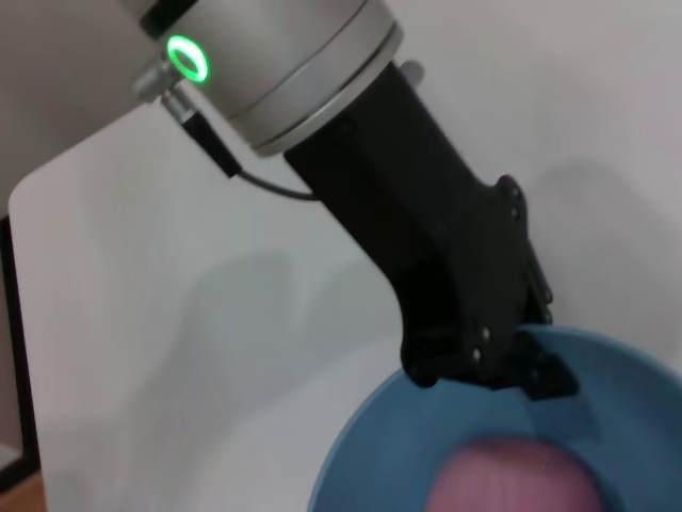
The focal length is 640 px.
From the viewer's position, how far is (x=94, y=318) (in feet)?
1.537

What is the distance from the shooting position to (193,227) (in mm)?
487

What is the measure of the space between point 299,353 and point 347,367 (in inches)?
1.34

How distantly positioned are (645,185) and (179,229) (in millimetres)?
321

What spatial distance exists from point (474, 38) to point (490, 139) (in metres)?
0.110

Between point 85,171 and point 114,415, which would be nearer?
point 114,415

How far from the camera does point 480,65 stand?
18.97 inches

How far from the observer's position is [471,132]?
44.5 centimetres

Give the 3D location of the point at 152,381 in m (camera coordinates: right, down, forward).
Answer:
(-0.126, 0.080, 0.417)

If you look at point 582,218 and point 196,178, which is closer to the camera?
point 582,218

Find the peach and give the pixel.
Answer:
(512, 483)

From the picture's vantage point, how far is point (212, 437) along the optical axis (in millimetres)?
378

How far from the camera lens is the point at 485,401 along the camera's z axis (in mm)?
307

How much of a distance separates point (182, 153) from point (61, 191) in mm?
120

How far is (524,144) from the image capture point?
1.393ft

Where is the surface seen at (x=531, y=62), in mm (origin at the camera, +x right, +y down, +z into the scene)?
(131, -140, 467)

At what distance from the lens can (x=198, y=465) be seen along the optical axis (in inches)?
14.59
